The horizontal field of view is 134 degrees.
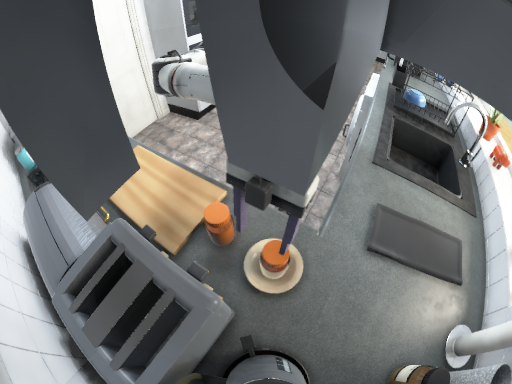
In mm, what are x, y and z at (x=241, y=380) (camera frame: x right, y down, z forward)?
(-19, 251, 216)

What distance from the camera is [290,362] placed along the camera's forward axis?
1.087 ft

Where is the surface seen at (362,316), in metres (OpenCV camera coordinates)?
(0.250, 0.292, 0.416)

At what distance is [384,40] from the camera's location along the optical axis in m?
0.08

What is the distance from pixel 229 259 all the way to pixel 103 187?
0.53 metres

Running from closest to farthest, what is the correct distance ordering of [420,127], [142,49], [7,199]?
1. [7,199]
2. [420,127]
3. [142,49]

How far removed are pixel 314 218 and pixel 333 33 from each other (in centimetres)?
166.8

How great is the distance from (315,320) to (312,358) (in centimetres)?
9.0

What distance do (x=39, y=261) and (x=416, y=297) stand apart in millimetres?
963

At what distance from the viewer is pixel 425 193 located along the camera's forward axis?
632 millimetres

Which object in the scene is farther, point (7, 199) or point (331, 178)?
point (331, 178)

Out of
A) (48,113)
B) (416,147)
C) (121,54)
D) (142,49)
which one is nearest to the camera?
(48,113)

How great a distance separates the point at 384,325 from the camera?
0.39m

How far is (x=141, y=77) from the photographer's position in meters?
2.08

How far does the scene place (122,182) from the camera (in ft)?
0.10

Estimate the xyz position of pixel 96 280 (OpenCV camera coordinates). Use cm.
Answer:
(-28.2, 15.7, 29.5)

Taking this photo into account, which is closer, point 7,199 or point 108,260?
point 108,260

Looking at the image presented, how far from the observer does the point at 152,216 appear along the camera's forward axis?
582 mm

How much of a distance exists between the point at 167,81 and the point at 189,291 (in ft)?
1.12

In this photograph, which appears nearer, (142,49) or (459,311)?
(459,311)

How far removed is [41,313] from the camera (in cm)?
26.7

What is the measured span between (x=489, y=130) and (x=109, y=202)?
1.77 meters

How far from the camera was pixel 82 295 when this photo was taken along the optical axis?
0.898ft
